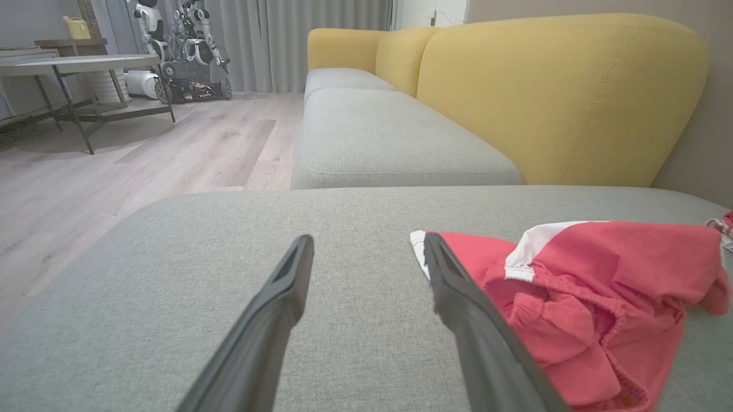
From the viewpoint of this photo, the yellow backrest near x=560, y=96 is 0.6m away.
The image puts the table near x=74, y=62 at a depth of 1.3m.
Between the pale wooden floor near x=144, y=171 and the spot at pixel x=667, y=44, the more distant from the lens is the pale wooden floor near x=144, y=171.
